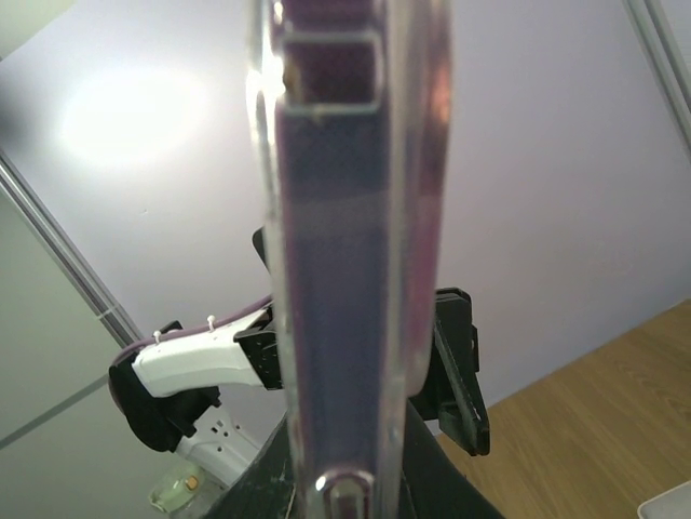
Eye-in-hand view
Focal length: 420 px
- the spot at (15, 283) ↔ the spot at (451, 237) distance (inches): 31.7
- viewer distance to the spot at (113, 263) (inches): 29.7
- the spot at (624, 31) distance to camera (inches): 26.4
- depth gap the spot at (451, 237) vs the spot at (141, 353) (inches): 11.1
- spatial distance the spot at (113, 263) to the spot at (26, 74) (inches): 13.3
